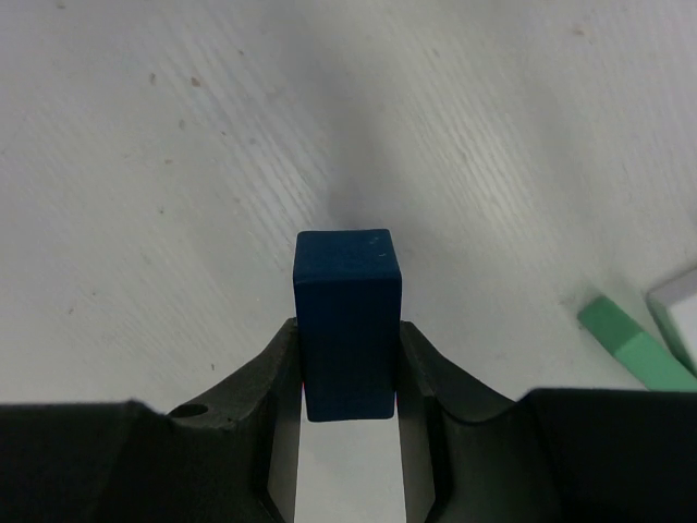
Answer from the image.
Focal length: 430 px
Would a left-to-right scan of this photo reach the green block at [615, 331] before the blue block at [346, 277]?
Answer: No
Which side of the blue block at [346, 277], left or right in the image, would need padding to protect it from a sideways knock against the green block at [615, 331]?
Answer: Right
